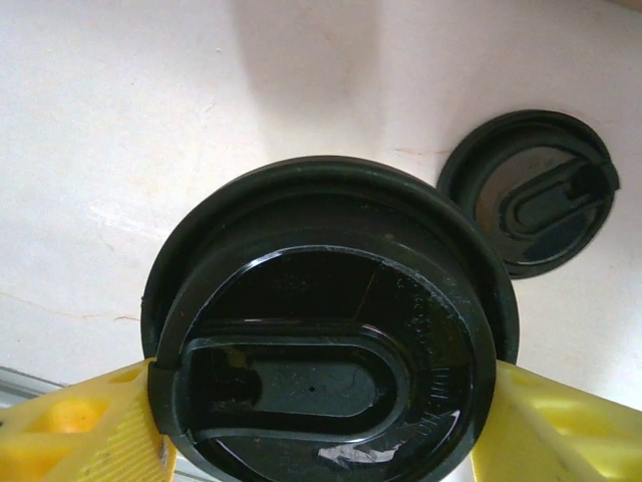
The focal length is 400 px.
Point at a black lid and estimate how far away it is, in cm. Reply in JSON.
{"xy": [532, 175], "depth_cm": 18.8}
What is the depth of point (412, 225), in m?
0.084
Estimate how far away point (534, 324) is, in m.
0.235
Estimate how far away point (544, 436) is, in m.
0.061
